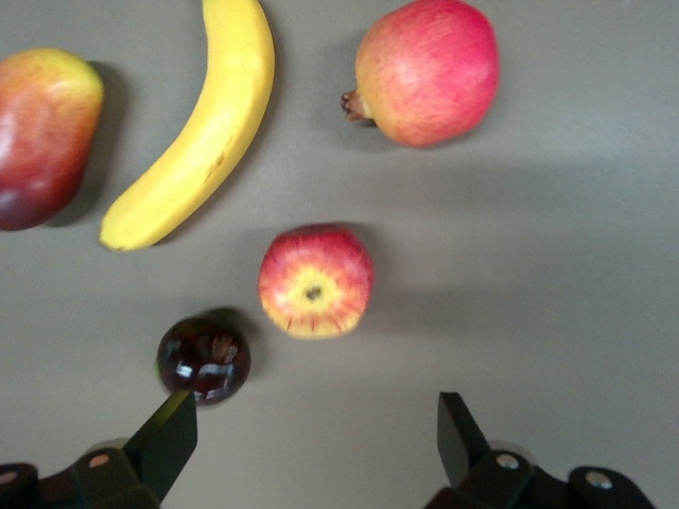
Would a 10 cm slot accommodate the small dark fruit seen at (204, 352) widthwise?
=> yep
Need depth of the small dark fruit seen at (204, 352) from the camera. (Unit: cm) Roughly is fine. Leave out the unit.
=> 26
